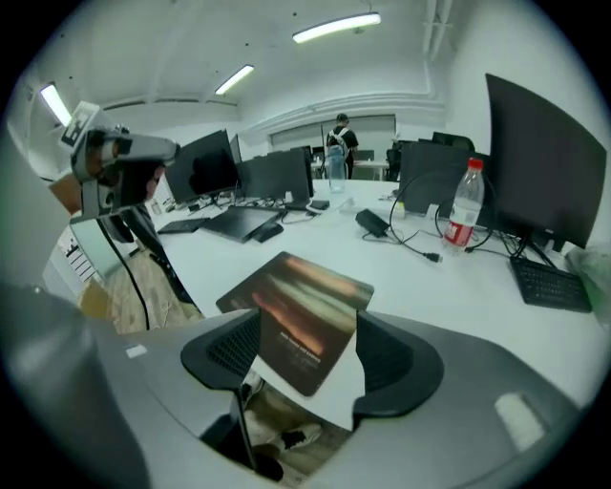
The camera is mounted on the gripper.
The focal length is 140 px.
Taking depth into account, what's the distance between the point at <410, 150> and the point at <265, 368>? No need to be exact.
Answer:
0.61 meters
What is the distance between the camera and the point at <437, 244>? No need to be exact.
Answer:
0.30 meters
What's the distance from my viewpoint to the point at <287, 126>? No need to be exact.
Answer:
3.30 meters
